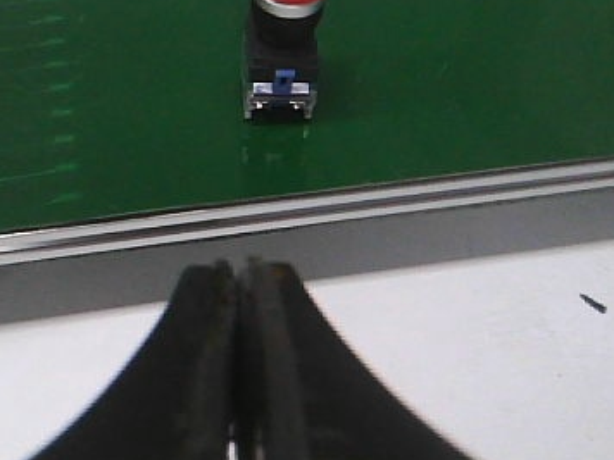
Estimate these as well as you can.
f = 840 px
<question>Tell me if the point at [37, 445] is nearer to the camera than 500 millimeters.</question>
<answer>Yep.</answer>
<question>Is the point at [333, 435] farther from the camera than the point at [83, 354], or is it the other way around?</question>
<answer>point at [83, 354]</answer>
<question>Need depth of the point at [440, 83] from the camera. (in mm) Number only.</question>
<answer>384</answer>
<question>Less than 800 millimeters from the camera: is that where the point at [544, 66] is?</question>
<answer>Yep.</answer>
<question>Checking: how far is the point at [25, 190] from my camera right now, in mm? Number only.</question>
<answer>325</answer>
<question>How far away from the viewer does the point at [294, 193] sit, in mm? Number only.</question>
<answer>340</answer>
